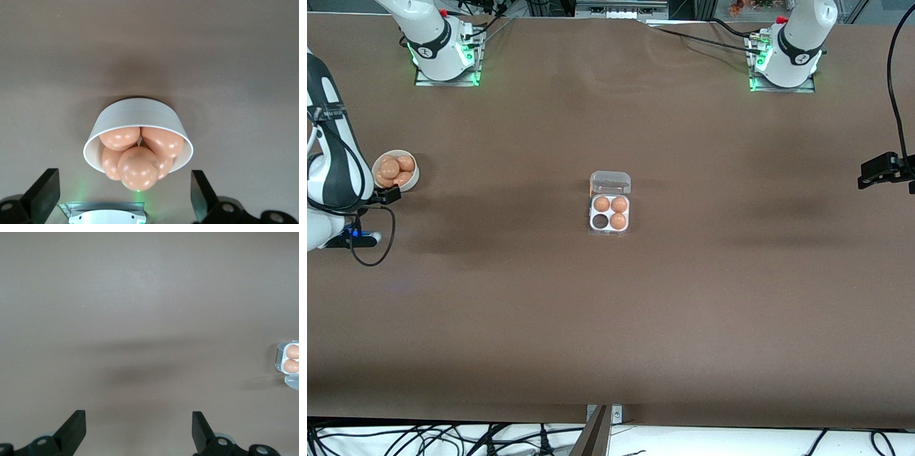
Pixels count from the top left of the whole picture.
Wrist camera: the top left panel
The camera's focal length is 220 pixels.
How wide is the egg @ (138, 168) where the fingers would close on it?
roughly 4.0 centimetres

